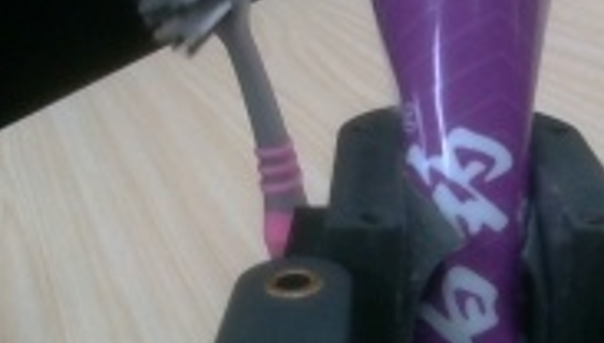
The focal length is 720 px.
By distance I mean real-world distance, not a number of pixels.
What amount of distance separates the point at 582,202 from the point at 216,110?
346 millimetres

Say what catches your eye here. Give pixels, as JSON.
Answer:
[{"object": "tube", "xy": [463, 54]}]

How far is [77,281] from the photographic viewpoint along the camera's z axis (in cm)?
33.8

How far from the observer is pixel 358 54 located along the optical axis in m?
0.408

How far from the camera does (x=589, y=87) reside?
0.324 meters

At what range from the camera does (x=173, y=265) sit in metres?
0.328

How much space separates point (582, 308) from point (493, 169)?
19 millimetres

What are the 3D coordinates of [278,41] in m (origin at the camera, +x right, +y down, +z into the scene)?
(-0.014, -0.082, 0.448)

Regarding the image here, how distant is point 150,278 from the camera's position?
1.071 feet

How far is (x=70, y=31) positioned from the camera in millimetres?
666

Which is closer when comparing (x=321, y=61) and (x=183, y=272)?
(x=183, y=272)

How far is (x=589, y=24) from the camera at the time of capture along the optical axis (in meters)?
0.360

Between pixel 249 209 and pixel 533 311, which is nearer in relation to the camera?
pixel 533 311

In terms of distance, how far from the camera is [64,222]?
0.375 metres

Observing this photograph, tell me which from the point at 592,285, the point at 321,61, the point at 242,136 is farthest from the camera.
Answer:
the point at 321,61

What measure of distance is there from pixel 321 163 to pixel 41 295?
5.48 inches

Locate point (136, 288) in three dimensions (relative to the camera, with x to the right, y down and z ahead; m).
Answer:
(-0.070, 0.050, 0.324)

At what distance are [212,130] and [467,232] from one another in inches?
12.64
